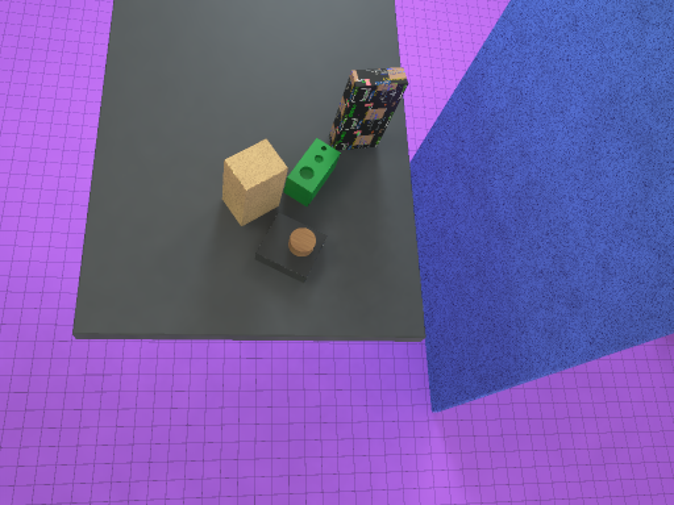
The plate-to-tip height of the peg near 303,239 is 1.9 cm.
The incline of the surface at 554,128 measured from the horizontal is 90°.
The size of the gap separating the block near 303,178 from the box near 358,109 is 2.5 cm.
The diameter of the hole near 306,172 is 2.2 cm.
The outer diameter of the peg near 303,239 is 3.8 cm.
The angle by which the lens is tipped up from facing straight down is 24°.
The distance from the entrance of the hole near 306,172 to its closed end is 0.9 cm.
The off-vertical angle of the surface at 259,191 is 1°.
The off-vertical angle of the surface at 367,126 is 0°.
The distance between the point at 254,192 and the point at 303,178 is 11.4 cm.
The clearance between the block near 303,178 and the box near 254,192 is 2.0 cm.
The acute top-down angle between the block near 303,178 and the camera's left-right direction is 60°.
